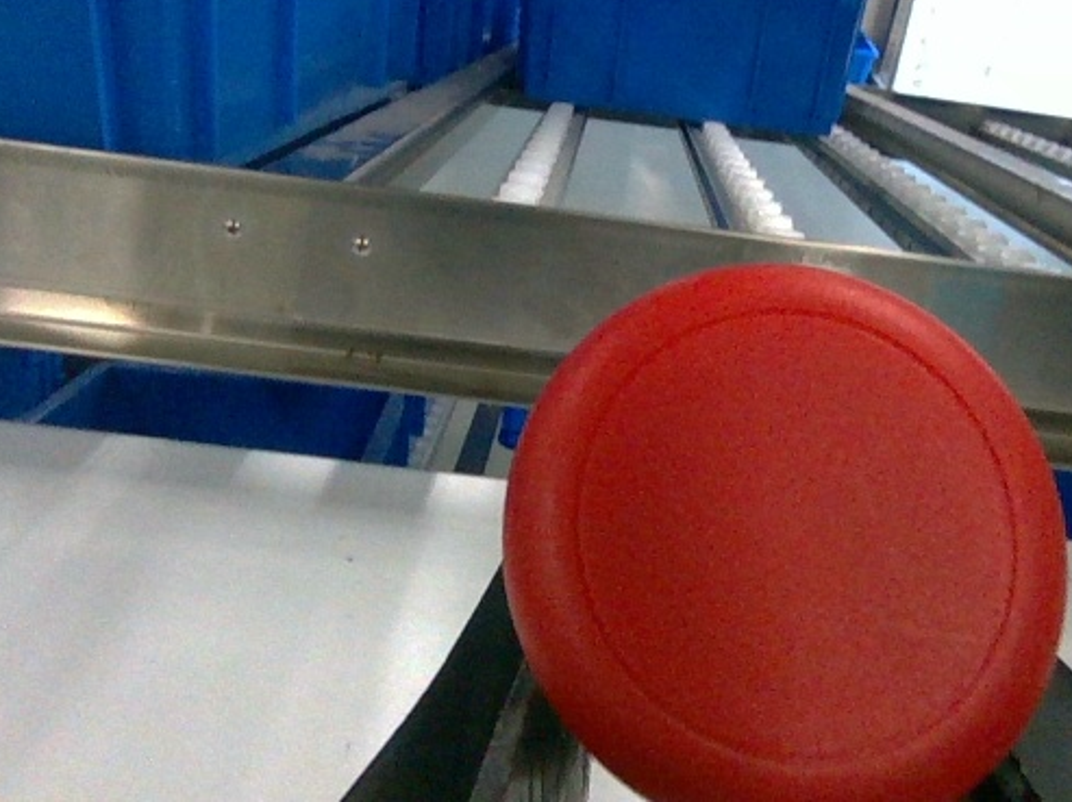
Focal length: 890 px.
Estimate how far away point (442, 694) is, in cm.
7.0
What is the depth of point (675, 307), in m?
0.066
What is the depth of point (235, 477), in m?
0.465
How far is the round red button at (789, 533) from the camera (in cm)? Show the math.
Real span ≈ 4.1 cm
Edges: (503, 533), (1064, 533)
Apparent span = 1064 - 503 = 561 px
Distance from the camera = focal length · real span / apparent span = 890 · 4.1 / 561 = 6.5 cm
